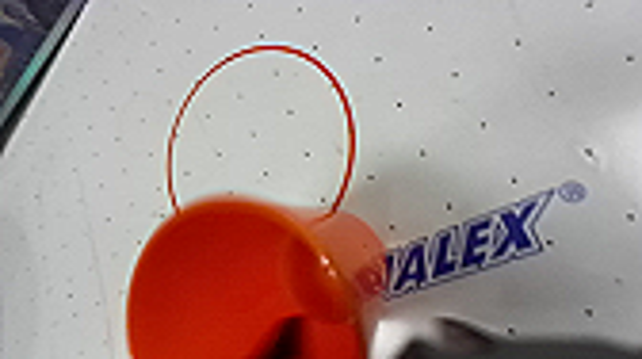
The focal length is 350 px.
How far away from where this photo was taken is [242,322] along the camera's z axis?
12.8 cm

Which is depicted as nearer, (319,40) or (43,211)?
(319,40)

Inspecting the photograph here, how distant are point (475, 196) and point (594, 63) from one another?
63 mm

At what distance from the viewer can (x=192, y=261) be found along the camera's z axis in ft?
0.36

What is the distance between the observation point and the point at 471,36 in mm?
144

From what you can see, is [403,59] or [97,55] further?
[97,55]

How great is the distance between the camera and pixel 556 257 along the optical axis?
0.12 m

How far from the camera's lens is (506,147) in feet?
0.44

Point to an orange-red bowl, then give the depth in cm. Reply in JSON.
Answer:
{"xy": [238, 276], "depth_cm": 12.9}

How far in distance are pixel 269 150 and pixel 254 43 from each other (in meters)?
0.06

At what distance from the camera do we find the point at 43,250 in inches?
10.60

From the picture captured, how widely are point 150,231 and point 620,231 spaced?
9.11 inches

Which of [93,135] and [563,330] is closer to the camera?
[563,330]

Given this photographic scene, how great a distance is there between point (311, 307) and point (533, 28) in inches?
5.54

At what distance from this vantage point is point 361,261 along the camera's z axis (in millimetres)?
101

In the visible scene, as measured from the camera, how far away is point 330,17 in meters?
0.17

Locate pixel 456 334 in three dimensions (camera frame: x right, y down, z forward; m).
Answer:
(0.053, 0.061, 0.136)

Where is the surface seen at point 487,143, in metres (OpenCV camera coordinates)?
(0.066, -0.014, 0.138)
